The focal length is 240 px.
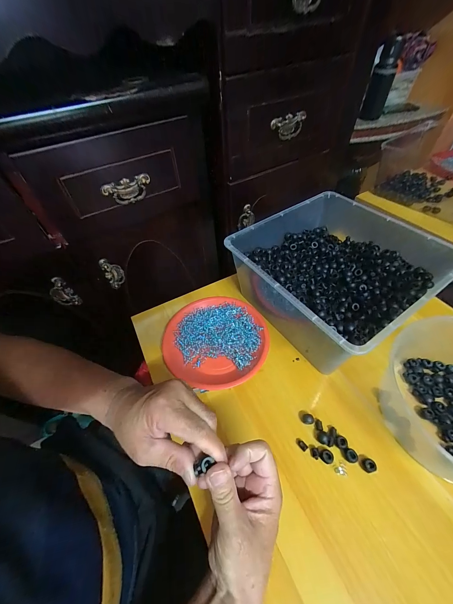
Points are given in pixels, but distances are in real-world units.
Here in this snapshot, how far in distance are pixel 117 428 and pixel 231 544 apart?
14.2 centimetres

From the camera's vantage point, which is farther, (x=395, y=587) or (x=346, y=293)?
(x=346, y=293)

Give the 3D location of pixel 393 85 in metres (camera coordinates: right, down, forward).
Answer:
(0.810, -1.047, 1.168)

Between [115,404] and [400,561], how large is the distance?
0.375 metres

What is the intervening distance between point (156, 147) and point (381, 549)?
0.680 metres

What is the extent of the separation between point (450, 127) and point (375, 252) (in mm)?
1285

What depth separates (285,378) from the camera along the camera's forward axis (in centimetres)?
42.3

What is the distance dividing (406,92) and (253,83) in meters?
1.343

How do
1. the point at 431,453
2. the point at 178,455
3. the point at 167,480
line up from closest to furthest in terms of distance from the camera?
the point at 178,455, the point at 431,453, the point at 167,480

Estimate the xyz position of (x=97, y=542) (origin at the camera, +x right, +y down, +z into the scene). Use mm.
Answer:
(-148, 274, 276)

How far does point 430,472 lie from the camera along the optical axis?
0.325 metres

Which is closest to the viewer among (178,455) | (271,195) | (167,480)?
(178,455)

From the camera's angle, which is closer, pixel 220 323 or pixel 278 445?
pixel 278 445

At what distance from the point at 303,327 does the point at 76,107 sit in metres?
0.465

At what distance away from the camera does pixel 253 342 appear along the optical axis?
452mm

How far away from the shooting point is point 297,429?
0.370 metres

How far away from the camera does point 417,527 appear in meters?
0.293

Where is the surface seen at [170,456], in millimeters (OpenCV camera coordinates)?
(-53, 146, 228)

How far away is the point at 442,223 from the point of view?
71.7 cm

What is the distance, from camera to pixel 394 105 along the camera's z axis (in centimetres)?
123.0

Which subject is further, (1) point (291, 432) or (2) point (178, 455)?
(1) point (291, 432)

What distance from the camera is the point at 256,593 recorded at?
202 millimetres

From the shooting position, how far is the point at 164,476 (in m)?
0.422
